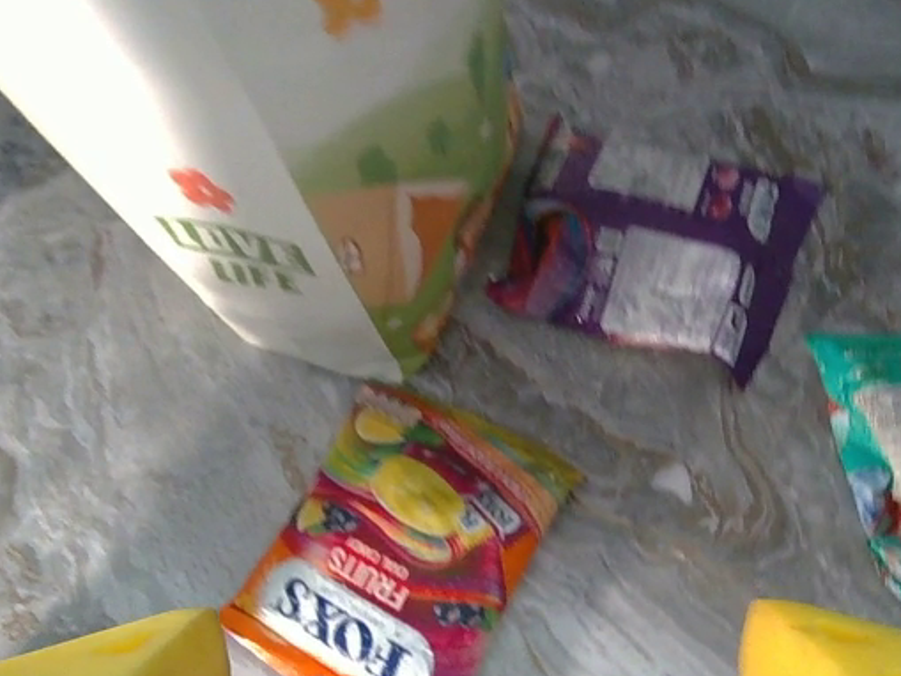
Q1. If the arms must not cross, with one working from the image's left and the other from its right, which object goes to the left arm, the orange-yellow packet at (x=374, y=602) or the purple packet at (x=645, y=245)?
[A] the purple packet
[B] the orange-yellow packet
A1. B

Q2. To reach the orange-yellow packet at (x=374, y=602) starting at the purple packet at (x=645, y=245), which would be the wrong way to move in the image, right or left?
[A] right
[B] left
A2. A

